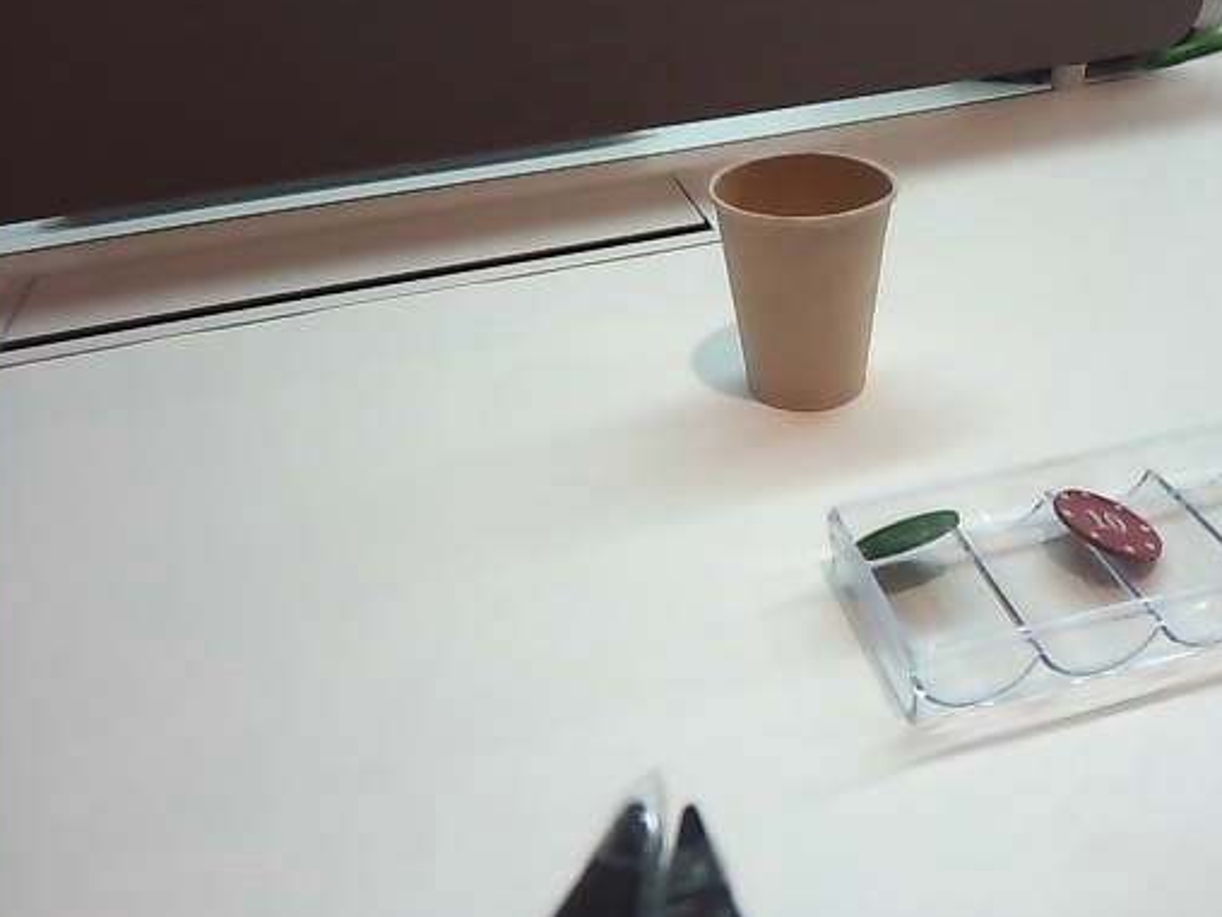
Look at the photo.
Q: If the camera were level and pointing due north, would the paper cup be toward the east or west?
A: East
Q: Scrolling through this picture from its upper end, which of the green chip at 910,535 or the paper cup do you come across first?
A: The paper cup
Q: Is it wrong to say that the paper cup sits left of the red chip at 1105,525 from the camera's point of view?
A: No
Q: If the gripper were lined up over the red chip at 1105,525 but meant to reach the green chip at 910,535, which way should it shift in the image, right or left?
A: Left
